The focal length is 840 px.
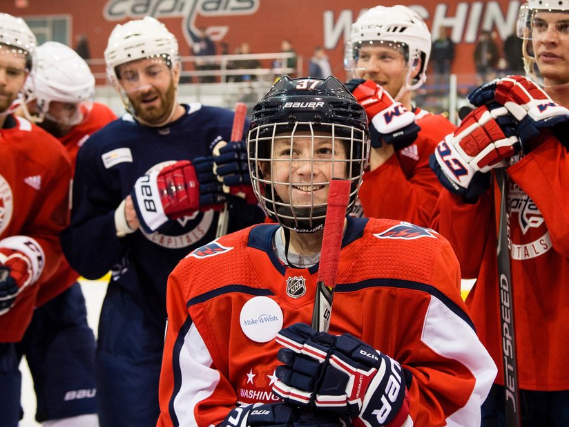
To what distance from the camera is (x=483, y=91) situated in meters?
1.80

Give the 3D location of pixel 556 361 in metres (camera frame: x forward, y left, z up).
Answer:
(1.77, -0.57, -0.31)

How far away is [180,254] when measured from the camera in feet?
8.27

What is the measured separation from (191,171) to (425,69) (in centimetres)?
82

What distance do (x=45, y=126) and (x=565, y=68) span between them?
2305 millimetres

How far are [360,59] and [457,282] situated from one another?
124cm

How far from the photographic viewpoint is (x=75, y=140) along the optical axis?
3503mm

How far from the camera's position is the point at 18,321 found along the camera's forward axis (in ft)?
8.70

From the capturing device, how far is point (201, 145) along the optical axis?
8.42 feet

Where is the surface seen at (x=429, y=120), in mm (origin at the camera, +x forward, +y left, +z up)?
(2419, -417, 268)

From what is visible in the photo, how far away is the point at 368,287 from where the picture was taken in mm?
1360

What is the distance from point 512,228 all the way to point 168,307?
83 centimetres

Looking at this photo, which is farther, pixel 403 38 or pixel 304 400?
pixel 403 38

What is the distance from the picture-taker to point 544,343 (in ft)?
5.92

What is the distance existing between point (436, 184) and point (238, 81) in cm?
788

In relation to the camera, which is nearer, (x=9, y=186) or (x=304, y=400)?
(x=304, y=400)

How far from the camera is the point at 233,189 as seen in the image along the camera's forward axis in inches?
86.4

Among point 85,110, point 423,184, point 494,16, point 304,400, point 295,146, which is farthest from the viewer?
point 494,16

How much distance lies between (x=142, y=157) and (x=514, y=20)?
35.0 feet

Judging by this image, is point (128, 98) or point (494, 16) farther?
point (494, 16)

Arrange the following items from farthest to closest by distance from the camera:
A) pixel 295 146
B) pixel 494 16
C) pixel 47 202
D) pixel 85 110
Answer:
1. pixel 494 16
2. pixel 85 110
3. pixel 47 202
4. pixel 295 146

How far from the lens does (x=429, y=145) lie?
2328mm

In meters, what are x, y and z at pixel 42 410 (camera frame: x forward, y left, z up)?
(2.99, 0.85, -0.69)
